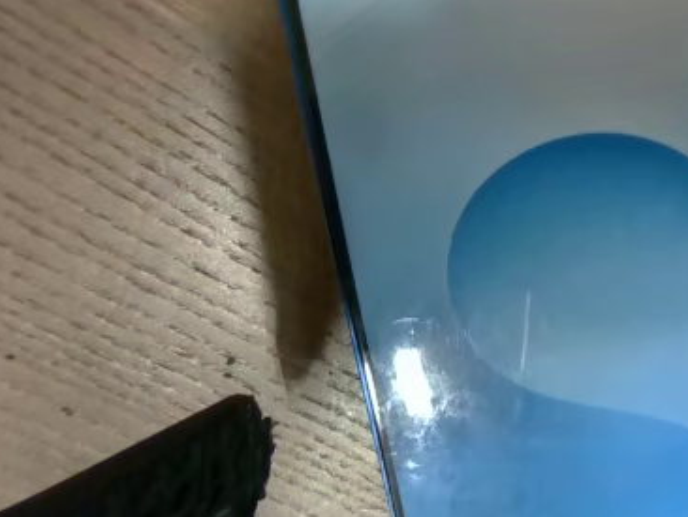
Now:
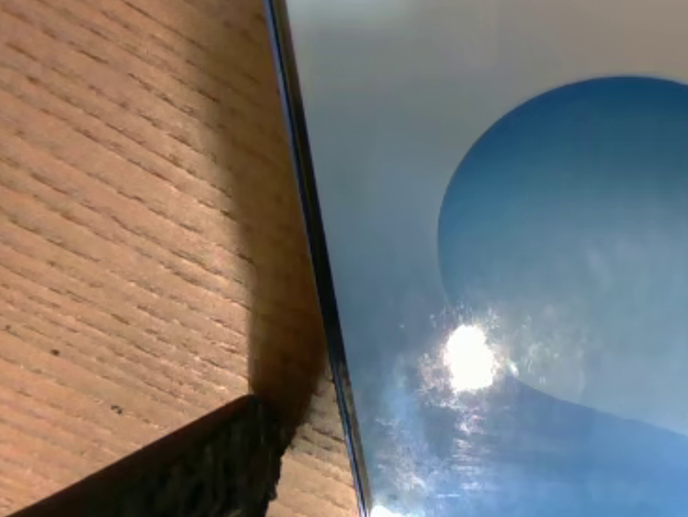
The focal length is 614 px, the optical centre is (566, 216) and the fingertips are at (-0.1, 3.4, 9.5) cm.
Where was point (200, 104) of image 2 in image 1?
[167, 136]
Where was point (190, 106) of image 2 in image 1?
[158, 138]
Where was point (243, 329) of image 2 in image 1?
[194, 334]
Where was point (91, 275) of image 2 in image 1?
[52, 285]
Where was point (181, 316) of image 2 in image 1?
[136, 323]
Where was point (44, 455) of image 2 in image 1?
out of view
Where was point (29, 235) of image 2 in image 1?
out of view
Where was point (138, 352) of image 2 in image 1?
[91, 356]
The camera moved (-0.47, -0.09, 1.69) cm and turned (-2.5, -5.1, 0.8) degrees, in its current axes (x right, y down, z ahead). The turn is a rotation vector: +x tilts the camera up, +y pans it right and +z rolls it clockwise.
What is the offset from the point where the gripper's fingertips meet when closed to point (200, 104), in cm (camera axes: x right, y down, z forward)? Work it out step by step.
Same point in image 1: (167, 136)
Lens distortion: small
With the camera's turn undone = (167, 136) rotated by (2.5, 5.1, -0.8) degrees = (237, 118)
Disparity in x = 237 - 200 = 37 px
Pixels from centre = 237 - 566 = -329 px
Depth = (focal length · move right - pixels from centre · move ahead) / disparity = (614 · (-0.47) - (-329) · 1.69) / 37 = (-288.58 - (-556.01)) / 37 = 267.43 / 37 = 7.2 cm
Right of the camera = (x - centre x) · depth / focal length = (200 - 566) · 7.2 / 614 = -4.3 cm
Down from the camera = (y - centre y) · depth / focal length = (104 - 216) · 7.2 / 614 = -1.3 cm
Offset = (right, down, depth) - fingertips = (-4.3, -1.3, 7.2) - (-0.1, 3.4, 9.5) = (-4.2, -4.7, -2.3) cm
Would the fingertips close on that exact spot? no
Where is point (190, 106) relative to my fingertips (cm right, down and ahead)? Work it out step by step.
Same point in image 1: (158, 138)
Lens distortion: small
With the camera's turn undone = (158, 138) rotated by (2.5, 5.1, -0.8) degrees = (229, 121)
Disparity in x = 229 - 190 = 39 px
Pixels from centre = 229 - 566 = -337 px
Depth = (focal length · move right - pixels from centre · move ahead) / disparity = (614 · (-0.47) - (-337) · 1.69) / 39 = (-288.58 - (-569.53)) / 39 = 280.95 / 39 = 7.2 cm
Right of the camera = (x - centre x) · depth / focal length = (190 - 566) · 7.2 / 614 = -4.4 cm
Down from the camera = (y - centre y) · depth / focal length = (106 - 216) · 7.2 / 614 = -1.3 cm
Offset = (right, down, depth) - fingertips = (-4.4, -1.3, 7.2) - (-0.1, 3.4, 9.5) = (-4.3, -4.7, -2.3) cm
Would the fingertips close on that exact spot? no
